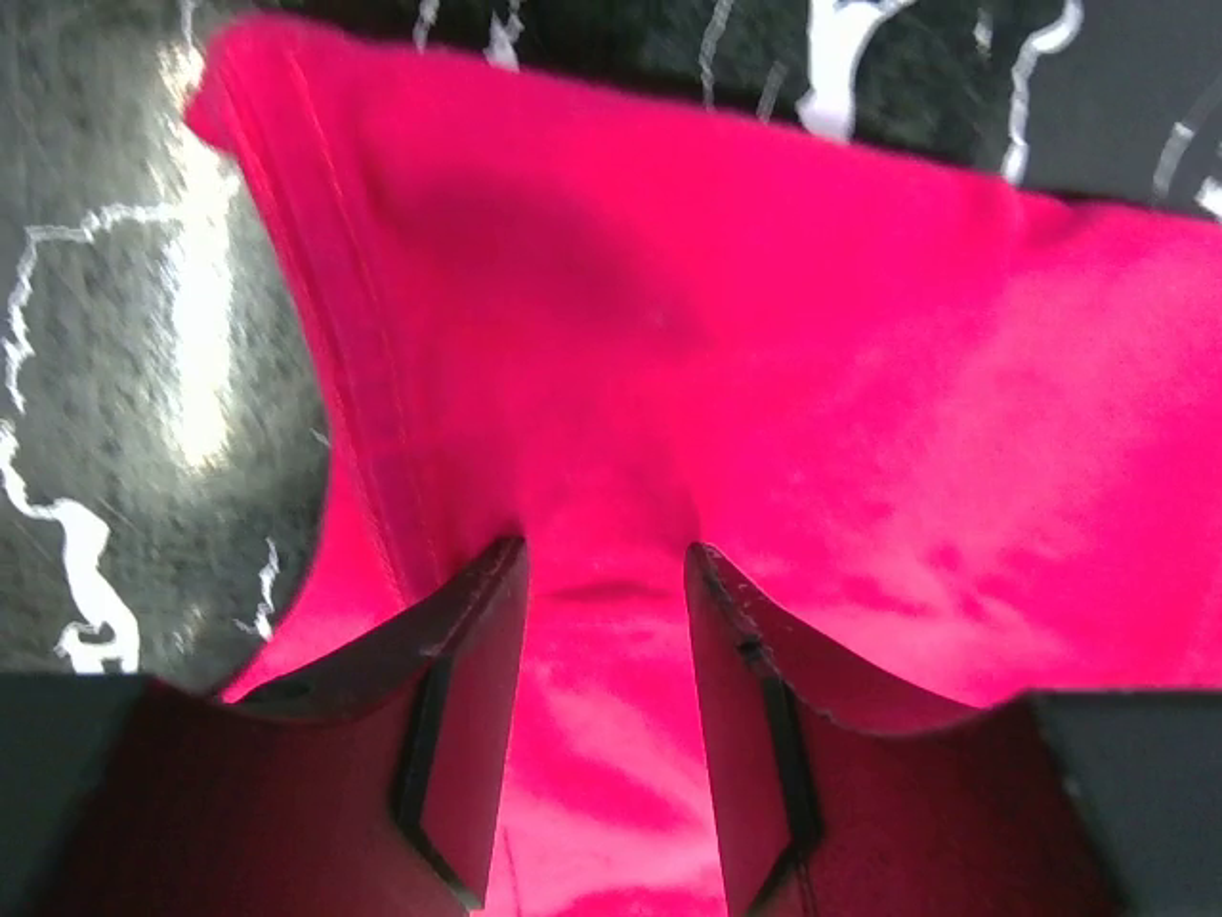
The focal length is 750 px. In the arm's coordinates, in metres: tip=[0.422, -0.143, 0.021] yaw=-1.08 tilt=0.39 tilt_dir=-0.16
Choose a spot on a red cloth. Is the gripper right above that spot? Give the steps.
Red cloth: at (621, 329)
Spot straight below the gripper: (600, 552)
Error right in the picture: about 0.003 m
Error up in the picture: about 0.047 m
Picture right, in the arm's axes = (cos(yaw), sin(yaw)) = (cos(-1.08), sin(-1.08)) = (0.471, -0.882)
Picture up, in the arm's axes = (-sin(yaw), cos(yaw)) = (0.882, 0.471)
Move = error right * picture right + error up * picture up = 0.003 * (0.471, -0.882) + 0.047 * (0.882, 0.471) = (0.043, 0.019) m
New position = tip + move = (0.422, -0.143) + (0.043, 0.019) = (0.465, -0.124) m
Length of the move = sqrt(0.043^2 + 0.019^2) = 0.047 m
Lined up (within 0.02 m)? 0.047 >= 0.02, so no
